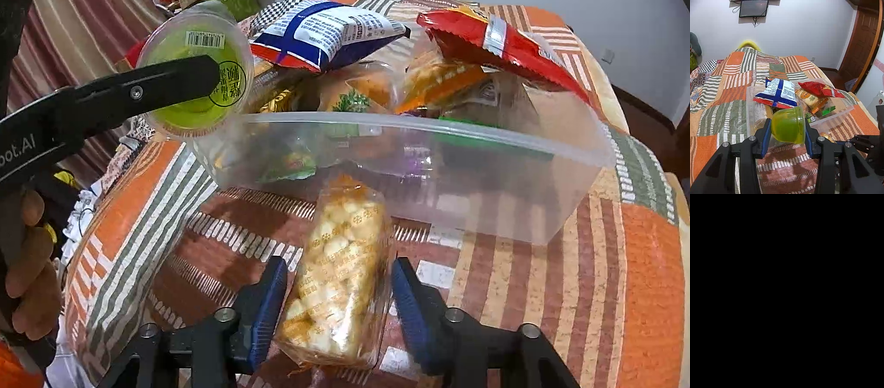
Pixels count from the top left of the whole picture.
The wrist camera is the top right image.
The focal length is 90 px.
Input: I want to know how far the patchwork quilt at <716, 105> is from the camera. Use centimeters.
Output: I'd say 26.5 cm.
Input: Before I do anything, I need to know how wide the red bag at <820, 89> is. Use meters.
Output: About 0.037 m across.
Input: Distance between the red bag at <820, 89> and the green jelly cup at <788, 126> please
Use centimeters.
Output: That's roughly 14.6 cm.
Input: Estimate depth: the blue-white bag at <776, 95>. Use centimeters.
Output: Somewhere near 18.4 cm.
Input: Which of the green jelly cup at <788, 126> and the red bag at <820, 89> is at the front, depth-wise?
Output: The green jelly cup is nearer.
